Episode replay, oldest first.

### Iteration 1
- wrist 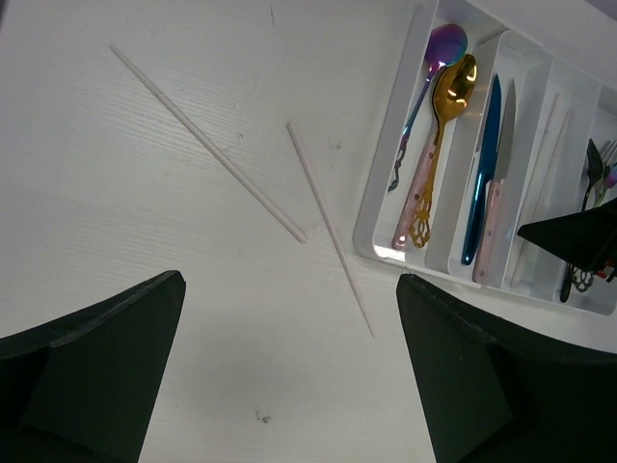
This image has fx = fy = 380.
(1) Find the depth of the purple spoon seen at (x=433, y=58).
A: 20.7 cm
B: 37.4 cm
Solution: B
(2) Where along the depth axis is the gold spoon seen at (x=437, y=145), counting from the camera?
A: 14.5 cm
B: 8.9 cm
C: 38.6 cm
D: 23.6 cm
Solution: C
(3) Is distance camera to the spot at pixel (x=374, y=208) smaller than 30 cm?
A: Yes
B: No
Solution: B
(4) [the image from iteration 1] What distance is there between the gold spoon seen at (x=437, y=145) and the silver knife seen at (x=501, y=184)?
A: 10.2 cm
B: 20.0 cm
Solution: A

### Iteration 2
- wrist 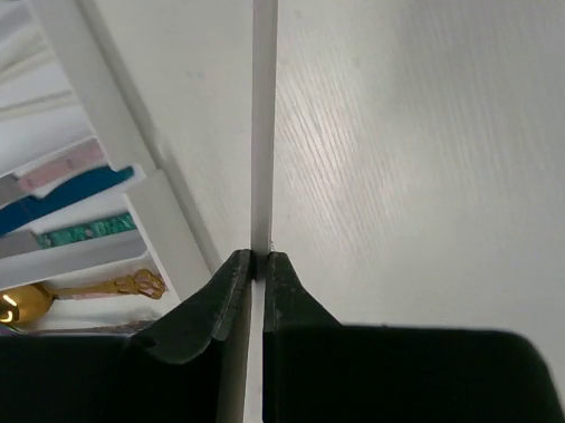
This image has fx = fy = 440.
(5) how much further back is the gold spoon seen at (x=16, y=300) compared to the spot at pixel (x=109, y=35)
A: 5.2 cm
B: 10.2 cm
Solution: B
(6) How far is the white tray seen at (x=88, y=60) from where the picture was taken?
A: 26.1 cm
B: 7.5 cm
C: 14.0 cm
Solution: A

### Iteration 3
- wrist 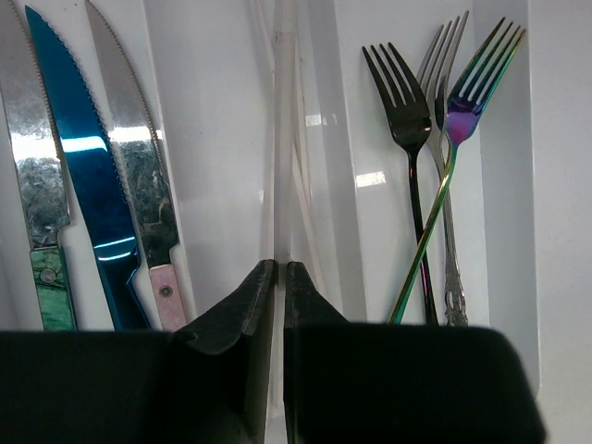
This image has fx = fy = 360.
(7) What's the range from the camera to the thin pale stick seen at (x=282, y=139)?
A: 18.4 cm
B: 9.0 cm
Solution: A

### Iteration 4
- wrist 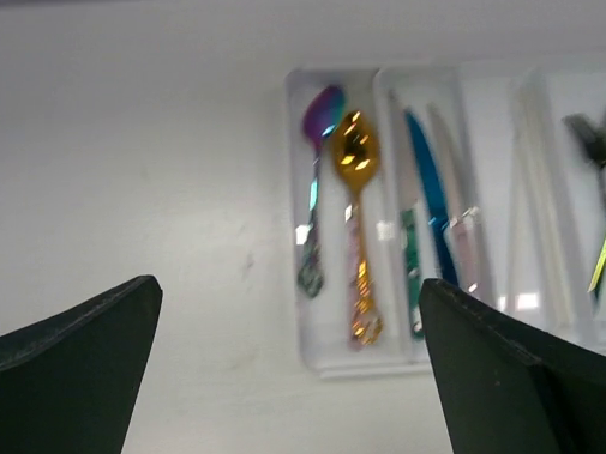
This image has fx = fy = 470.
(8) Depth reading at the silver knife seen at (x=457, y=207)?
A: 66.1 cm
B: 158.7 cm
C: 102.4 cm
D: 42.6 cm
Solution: D
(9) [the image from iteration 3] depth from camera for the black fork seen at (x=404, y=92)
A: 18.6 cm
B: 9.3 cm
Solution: A
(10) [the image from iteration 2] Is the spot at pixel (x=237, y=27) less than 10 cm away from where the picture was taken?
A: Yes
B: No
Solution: B
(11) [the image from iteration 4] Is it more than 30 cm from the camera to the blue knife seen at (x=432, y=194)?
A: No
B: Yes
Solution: B
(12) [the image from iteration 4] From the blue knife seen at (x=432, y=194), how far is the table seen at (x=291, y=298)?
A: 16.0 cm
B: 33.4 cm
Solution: A
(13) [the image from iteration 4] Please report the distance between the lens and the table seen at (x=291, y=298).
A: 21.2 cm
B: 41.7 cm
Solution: B
